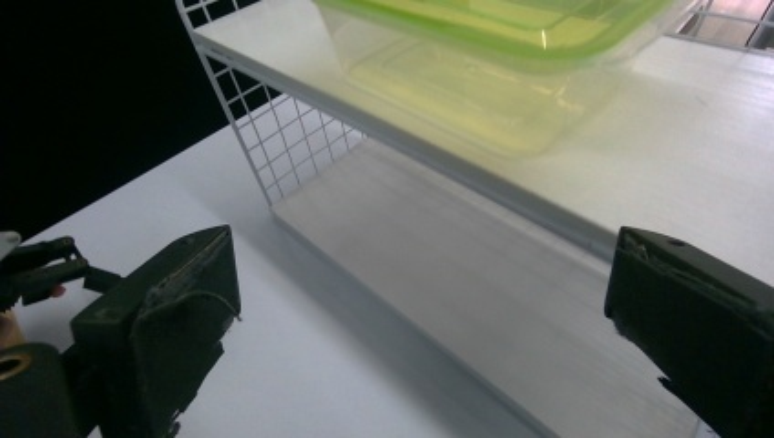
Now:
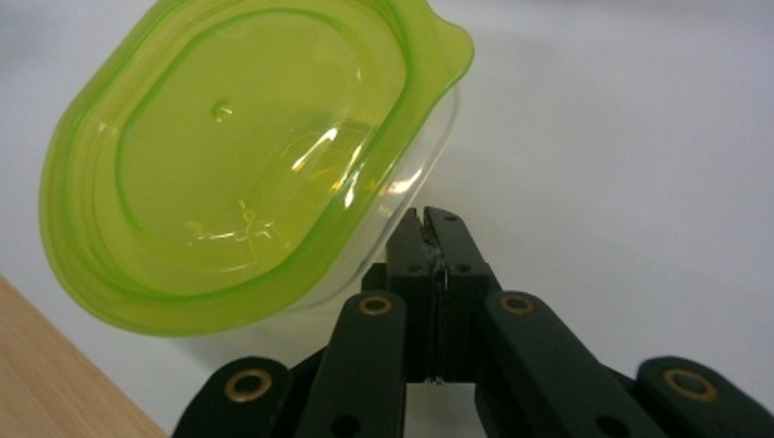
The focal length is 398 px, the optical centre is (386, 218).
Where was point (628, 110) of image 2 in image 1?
out of view
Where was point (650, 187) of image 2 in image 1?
out of view
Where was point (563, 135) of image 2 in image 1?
out of view
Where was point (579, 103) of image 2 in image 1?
out of view
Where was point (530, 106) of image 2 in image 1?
out of view
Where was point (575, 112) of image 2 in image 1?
out of view
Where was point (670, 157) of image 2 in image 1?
out of view
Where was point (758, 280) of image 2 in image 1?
out of view
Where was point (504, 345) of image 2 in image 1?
on the gripper
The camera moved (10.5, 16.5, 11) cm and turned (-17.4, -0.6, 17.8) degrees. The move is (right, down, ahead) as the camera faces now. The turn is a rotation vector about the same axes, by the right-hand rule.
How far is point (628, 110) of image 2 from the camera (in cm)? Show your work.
In image 1: out of view, so can't triangulate
Depth ≈ 13.0 cm
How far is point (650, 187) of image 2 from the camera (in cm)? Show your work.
In image 1: out of view, so can't triangulate
Depth ≈ 12.1 cm
